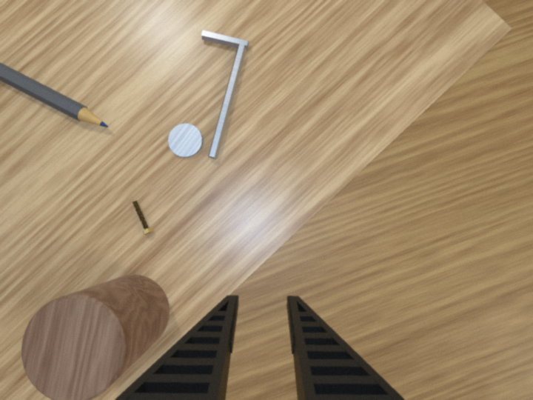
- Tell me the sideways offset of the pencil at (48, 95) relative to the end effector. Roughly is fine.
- That's 12 centimetres left.
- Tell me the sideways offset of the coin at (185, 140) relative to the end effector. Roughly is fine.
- That's 4 centimetres left.
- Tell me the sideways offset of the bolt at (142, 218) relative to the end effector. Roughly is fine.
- That's 7 centimetres left.
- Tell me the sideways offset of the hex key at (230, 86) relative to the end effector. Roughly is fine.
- That's 2 centimetres left.
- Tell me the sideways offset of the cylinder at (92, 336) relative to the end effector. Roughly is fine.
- That's 7 centimetres left.
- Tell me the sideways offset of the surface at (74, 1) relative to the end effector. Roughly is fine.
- That's 11 centimetres left.
